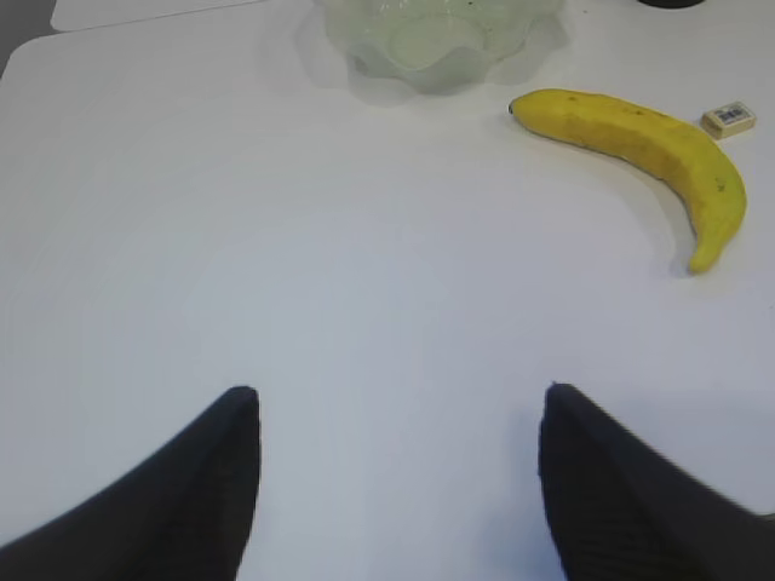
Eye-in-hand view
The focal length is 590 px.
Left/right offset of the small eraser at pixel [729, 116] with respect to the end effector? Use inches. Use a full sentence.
For the fingers to line up with the small eraser at pixel [729, 116], the hand should shift 10.0 in right.
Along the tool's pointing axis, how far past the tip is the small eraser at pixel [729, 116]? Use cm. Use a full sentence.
The remaining forward travel before the fingers are even with the small eraser at pixel [729, 116] is 36.9 cm.
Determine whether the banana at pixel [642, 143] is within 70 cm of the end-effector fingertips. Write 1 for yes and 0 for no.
1
